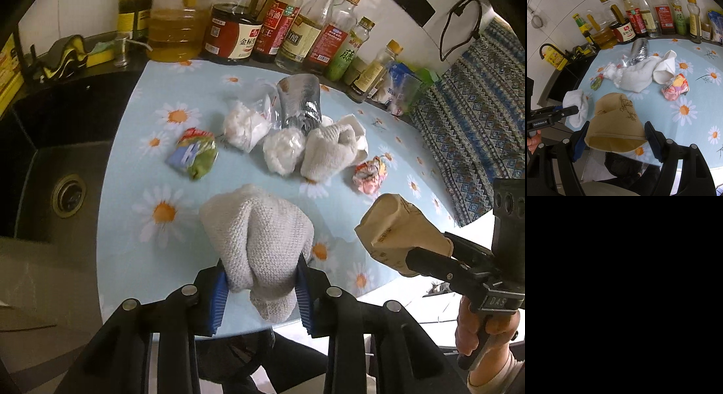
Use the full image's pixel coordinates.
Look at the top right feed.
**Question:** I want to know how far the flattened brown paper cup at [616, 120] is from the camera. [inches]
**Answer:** 3.8

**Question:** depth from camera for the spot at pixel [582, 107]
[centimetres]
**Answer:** 18.6

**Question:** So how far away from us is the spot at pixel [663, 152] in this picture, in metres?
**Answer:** 0.065

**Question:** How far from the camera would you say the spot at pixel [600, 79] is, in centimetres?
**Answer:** 30.0

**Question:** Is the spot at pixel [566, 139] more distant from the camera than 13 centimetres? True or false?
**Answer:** false

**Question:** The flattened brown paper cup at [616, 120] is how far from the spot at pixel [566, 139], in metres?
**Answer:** 0.056

